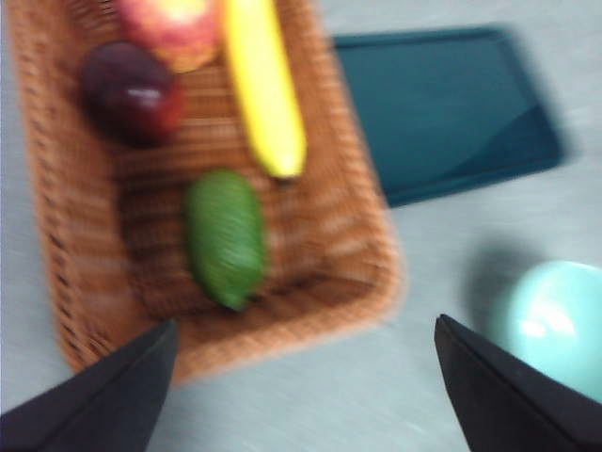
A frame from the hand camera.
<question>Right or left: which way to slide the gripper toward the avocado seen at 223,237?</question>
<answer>Left!</answer>
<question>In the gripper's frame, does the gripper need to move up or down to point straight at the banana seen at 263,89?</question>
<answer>To aim directly at the banana seen at 263,89, the end effector must shift, in its own frame, up.</answer>
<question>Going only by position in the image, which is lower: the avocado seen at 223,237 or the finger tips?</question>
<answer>In the image, the finger tips appear lower than the avocado seen at 223,237.</answer>
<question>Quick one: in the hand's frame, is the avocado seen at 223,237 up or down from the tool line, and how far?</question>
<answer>The TCP, moving up or down in the tool frame to center on the avocado seen at 223,237, needs to go 2.4 cm down.</answer>
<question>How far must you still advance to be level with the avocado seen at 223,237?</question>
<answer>13.1 cm more.</answer>
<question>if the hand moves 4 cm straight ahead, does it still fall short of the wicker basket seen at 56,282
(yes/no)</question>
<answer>yes</answer>
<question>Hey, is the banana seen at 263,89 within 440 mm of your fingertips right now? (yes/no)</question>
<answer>yes</answer>
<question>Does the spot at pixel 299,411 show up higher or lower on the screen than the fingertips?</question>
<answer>The spot at pixel 299,411 is lower in the image.</answer>
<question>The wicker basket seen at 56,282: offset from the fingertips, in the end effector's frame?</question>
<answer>Go 13.0 cm to the left, 3.3 cm down and 9.2 cm forward.</answer>
